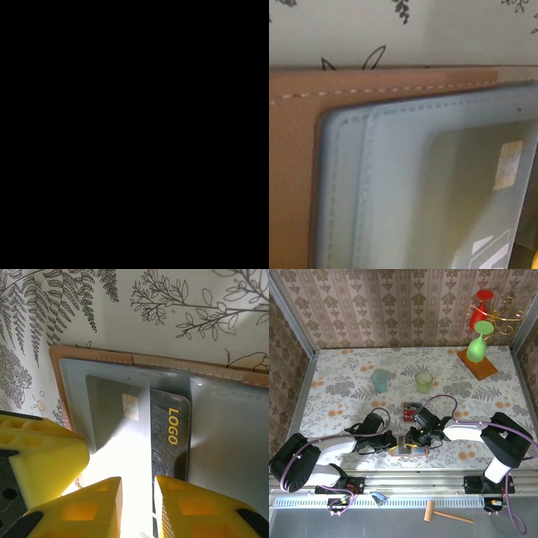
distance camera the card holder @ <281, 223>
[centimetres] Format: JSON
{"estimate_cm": 7.3}
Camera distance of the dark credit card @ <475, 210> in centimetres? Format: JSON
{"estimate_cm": 11.0}
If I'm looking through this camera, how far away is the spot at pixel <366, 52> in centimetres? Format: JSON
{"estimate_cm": 8.0}
